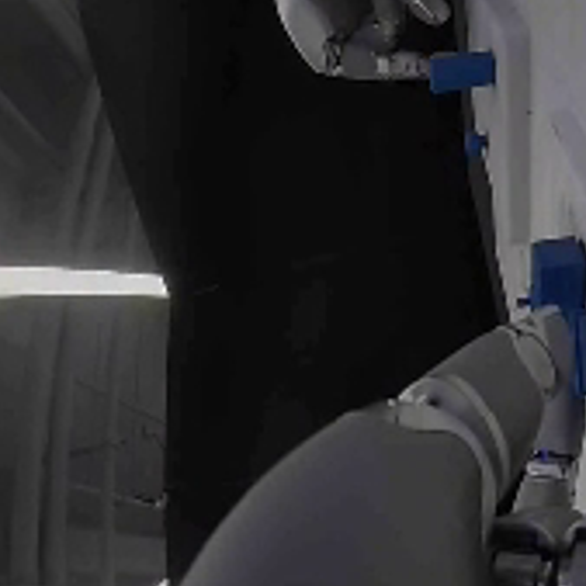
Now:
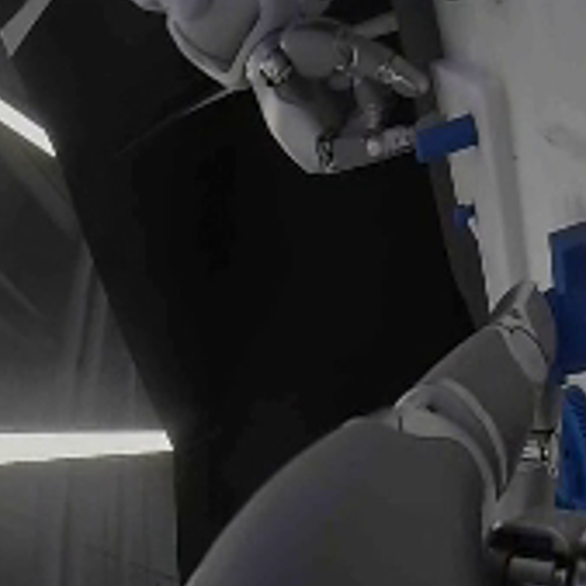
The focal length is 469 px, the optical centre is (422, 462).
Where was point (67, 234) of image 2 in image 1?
[79, 62]
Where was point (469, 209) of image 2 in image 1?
[483, 140]
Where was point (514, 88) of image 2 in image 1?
[536, 48]
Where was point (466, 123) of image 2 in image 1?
[486, 59]
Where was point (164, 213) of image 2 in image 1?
[180, 57]
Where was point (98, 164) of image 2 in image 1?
out of view
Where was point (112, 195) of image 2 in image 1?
[127, 33]
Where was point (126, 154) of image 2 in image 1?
out of view
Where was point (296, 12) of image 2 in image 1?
out of view
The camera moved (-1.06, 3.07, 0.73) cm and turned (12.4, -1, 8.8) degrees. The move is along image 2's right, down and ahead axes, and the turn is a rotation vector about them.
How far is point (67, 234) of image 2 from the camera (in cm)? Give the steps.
Match in image 1: (79, 62)
Lens distortion: too large to triangulate
Depth by eye ~ 209.0 cm
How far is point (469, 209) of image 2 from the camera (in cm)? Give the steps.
Match in image 1: (483, 140)
Lens distortion: too large to triangulate
Depth by eye ~ 31.3 cm
